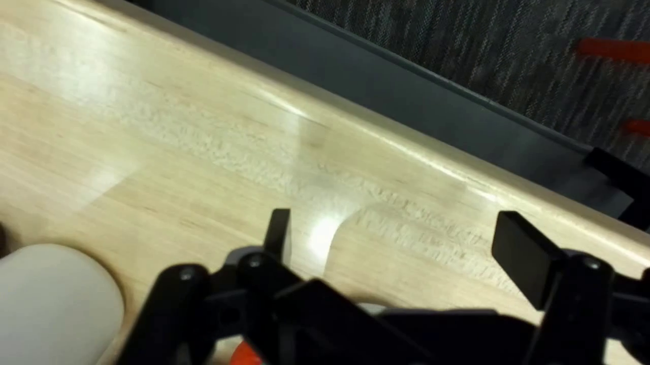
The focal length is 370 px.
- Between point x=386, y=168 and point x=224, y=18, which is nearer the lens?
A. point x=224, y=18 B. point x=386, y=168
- B
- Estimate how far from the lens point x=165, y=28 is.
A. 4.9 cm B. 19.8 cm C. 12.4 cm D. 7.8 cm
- B
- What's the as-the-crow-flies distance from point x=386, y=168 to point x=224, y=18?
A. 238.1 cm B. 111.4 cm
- B
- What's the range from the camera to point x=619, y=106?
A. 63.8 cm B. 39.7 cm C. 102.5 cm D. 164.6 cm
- C
